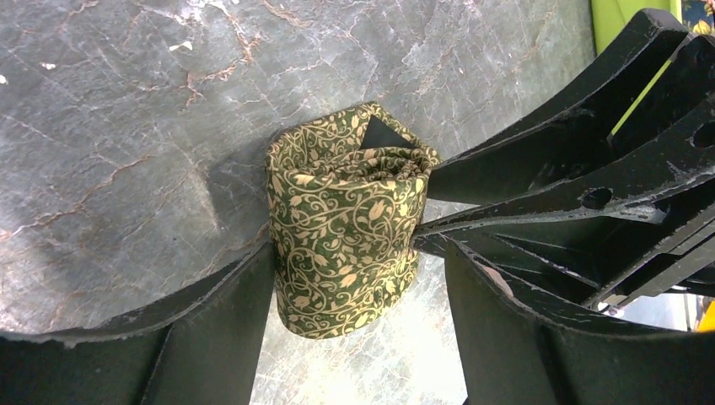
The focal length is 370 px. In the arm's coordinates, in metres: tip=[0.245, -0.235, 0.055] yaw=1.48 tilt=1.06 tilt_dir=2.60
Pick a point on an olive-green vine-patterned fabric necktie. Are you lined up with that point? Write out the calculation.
Olive-green vine-patterned fabric necktie: at (346, 189)
Spot straight below the gripper: (358, 249)
Gap right in the image ≈ -0.015 m
Gap up in the image ≈ 0.024 m
Image right, in the arm's axes = (cos(yaw), sin(yaw)) = (cos(1.48), sin(1.48)) = (0.091, 0.996)
Image up, in the arm's axes = (-sin(yaw), cos(yaw)) = (-0.996, 0.091)
Move = gap right · image right + gap up · image up = -0.015 · (0.091, 0.996) + 0.024 · (-0.996, 0.091) = (-0.025, -0.013) m
Goal = tip + move = (0.245, -0.235) + (-0.025, -0.013) = (0.220, -0.248) m
Distance to move = √((-0.025)² + (-0.013)²) = 0.028 m
Lined up (within 0.02 m)? 0.028 ≥ 0.02, so no
